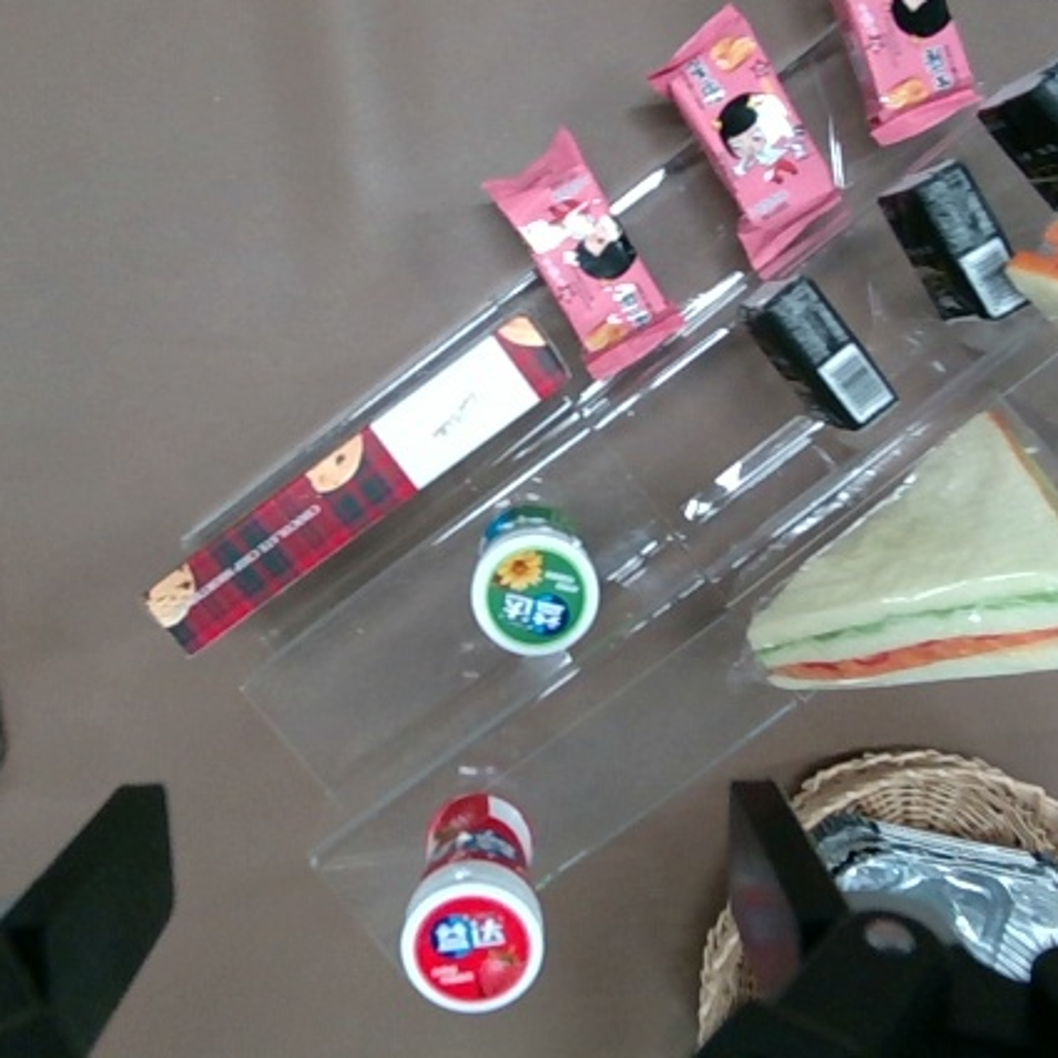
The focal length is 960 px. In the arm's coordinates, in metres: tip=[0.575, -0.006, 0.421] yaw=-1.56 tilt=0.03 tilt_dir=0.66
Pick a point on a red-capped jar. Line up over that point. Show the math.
Red-capped jar: at (471, 932)
Spot straight below the gripper: (518, 475)
Gap right in the image ≈ -0.016 m
Gap up in the image ≈ -0.149 m
Image right, in the arm's axes = (cos(yaw), sin(yaw)) = (cos(-1.56), sin(-1.56)) = (0.011, -1.000)
Image up, in the arm's axes = (-sin(yaw), cos(yaw)) = (1.000, 0.011)
Move = gap right * image right + gap up * image up = -0.016 * (0.011, -1.000) + (-0.149) * (1.000, 0.011) = (-0.149, 0.014) m
Target = tip + move = (0.575, -0.006) + (-0.149, 0.014) = (0.426, 0.008) m
Distance to move = sqrt((-0.149)^2 + 0.014^2) = 0.150 m
Lined up before the move (within 0.02 m)? 0.150 >= 0.02, so no
